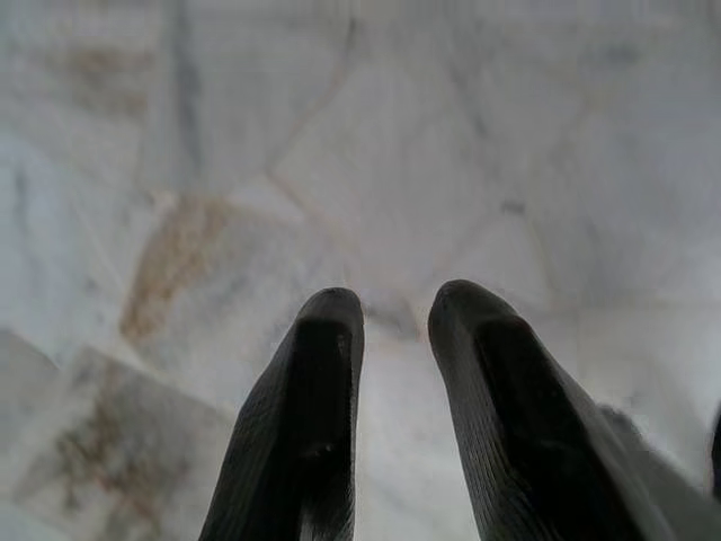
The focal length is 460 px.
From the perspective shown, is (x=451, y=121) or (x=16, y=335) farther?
(x=16, y=335)

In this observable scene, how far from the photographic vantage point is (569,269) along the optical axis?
2.085 feet

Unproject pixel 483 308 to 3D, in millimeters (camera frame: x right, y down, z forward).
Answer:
(21, 6, 81)

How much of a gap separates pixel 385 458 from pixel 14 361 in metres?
0.75

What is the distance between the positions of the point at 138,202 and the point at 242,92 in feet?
0.92

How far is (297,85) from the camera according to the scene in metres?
0.81

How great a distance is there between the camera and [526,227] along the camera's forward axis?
2.134 feet

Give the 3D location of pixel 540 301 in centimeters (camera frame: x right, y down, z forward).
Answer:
(24.2, 4.1, 64.2)

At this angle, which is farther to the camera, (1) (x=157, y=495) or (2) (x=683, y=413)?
(1) (x=157, y=495)

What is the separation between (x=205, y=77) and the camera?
2.759 feet

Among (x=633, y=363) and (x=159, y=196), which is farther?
(x=159, y=196)

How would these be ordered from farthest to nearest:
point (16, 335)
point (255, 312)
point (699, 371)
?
1. point (16, 335)
2. point (255, 312)
3. point (699, 371)

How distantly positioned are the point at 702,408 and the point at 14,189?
4.025 ft

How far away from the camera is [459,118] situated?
68.6cm

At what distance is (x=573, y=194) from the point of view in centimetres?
63.9

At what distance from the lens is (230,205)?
2.614 ft

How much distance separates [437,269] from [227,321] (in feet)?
1.19

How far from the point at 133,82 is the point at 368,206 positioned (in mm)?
538

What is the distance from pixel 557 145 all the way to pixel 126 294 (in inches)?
30.15

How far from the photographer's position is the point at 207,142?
0.83 m

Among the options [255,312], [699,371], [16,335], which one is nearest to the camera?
[699,371]

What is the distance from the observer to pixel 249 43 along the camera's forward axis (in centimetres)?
83.5

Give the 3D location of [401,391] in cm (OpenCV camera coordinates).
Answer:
(5.1, 17.8, 68.4)
